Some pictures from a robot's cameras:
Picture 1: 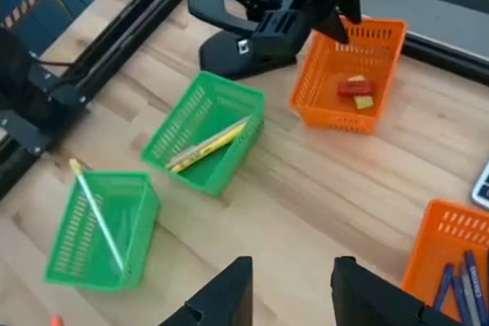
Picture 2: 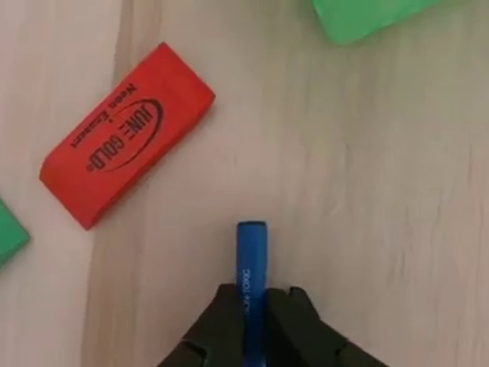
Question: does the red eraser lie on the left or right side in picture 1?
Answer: right

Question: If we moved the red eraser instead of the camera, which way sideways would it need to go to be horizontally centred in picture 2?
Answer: right

